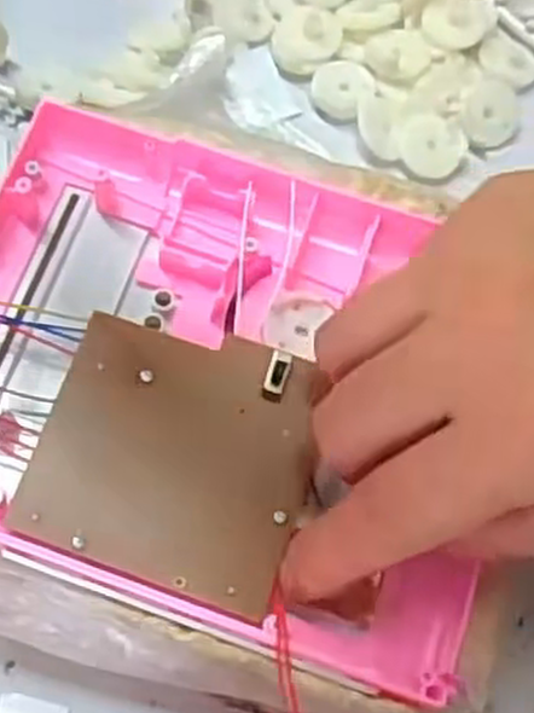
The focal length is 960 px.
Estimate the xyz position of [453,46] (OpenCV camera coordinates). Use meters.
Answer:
(0.067, -0.112, 0.365)

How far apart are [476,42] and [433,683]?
23.4 cm

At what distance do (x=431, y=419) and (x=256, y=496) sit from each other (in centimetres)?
6.2

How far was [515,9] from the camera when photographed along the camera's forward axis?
1.255 ft

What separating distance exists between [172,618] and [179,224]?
12.0 centimetres

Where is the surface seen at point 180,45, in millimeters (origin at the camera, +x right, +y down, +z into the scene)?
(-32, -113, 355)

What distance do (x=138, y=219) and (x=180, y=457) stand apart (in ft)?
0.257

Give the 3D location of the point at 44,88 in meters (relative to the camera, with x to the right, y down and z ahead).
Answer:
(-0.081, -0.096, 0.343)

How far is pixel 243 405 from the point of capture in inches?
10.46

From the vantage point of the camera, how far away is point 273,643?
239 mm

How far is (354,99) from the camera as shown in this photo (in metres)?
0.356

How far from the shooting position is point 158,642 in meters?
0.242

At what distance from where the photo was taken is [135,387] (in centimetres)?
26.5

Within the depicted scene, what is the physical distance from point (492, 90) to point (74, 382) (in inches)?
7.67

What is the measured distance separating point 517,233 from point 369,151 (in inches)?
5.52

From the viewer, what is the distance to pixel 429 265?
0.758 feet

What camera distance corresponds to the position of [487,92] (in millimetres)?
359

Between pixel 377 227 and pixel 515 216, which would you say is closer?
pixel 515 216

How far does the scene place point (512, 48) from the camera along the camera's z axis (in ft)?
1.230
